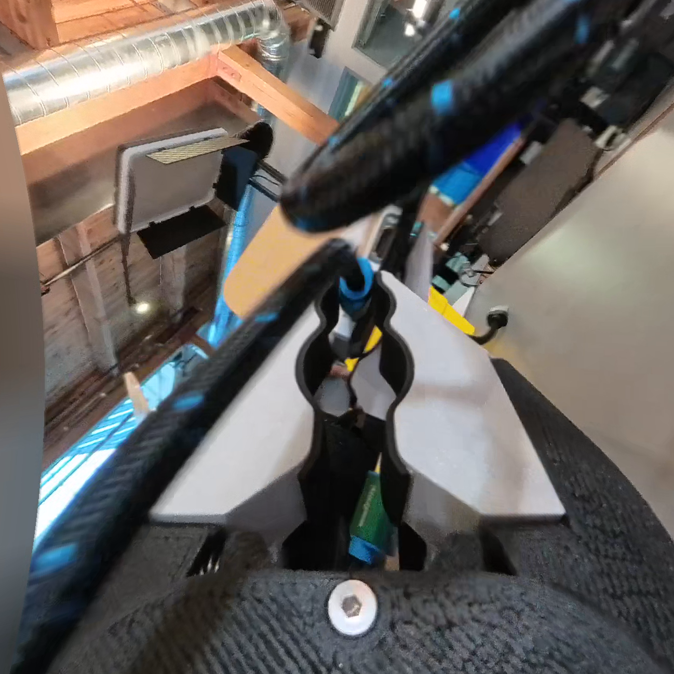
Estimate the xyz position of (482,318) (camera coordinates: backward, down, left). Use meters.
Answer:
(-0.529, -0.026, -0.189)

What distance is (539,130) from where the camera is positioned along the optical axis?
1742 millimetres

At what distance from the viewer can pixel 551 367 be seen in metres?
0.290

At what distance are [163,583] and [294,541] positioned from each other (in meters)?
0.132

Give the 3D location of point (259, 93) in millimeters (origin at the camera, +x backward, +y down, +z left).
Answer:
(-3136, -1875, 580)

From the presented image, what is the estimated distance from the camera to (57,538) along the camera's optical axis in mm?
65

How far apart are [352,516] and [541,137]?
2122 millimetres

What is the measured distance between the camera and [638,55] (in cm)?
45.5

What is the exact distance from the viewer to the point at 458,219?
6.721 ft

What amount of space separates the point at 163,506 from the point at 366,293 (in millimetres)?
94

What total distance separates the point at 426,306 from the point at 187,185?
1.001 m

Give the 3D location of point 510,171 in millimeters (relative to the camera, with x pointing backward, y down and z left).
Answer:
(-1790, -745, -779)

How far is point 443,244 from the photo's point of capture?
2.261m

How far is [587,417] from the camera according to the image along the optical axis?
0.725 ft

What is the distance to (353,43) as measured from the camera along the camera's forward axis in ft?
12.429

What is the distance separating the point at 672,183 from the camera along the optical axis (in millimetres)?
302
